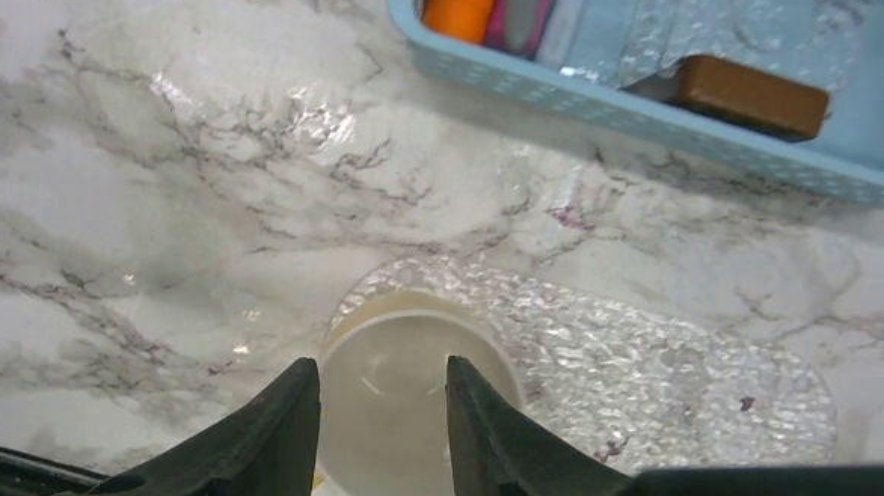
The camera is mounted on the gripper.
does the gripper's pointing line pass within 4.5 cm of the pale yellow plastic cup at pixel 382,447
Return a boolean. false
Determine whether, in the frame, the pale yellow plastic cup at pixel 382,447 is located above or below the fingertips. below
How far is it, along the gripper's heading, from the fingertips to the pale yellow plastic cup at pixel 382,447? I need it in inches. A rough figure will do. 1 in
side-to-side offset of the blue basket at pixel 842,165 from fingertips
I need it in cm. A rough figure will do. right 18 cm
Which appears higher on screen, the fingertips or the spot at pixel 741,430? the fingertips
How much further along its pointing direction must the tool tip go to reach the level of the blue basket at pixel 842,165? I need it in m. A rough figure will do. 0.11 m
